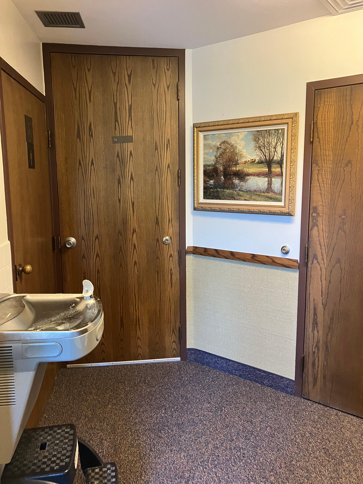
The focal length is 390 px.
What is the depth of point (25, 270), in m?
2.10
